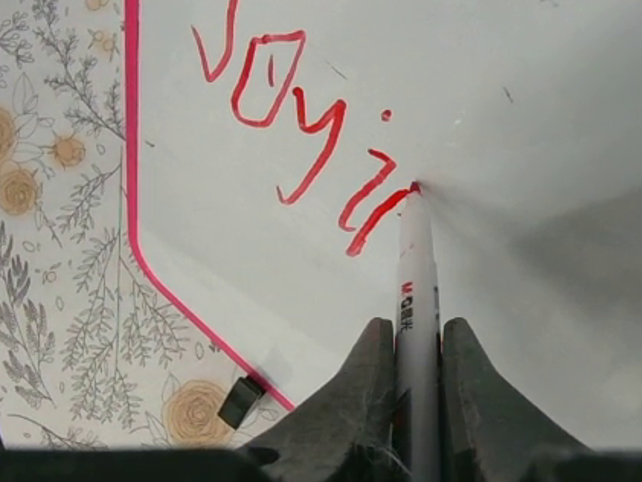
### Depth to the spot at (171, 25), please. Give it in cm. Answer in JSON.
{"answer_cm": 23.1}

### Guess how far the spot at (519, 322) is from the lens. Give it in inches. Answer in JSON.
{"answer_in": 7.6}

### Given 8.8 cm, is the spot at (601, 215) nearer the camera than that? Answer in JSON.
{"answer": false}

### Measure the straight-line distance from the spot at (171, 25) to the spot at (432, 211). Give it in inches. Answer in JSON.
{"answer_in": 4.4}

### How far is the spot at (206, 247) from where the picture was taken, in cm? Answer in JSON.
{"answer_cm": 29.9}

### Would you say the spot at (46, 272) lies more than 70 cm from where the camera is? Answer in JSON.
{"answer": false}

